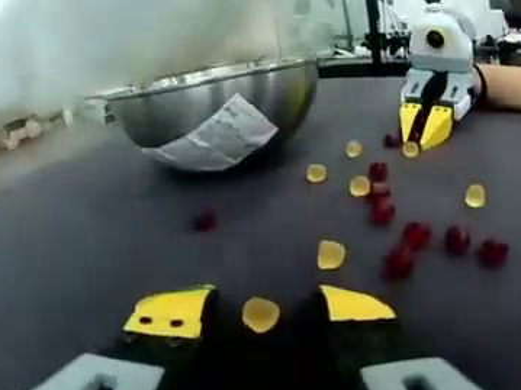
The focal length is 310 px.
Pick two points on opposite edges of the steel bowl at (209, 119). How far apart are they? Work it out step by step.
True size ≈ 15.4 cm
Opposite edges: (129, 136), (313, 99)
Size in pixels = √((313 − 129)² + (136 − 99)²) = 188 px
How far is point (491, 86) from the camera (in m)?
0.324
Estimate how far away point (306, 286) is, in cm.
13.8
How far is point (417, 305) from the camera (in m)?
0.111
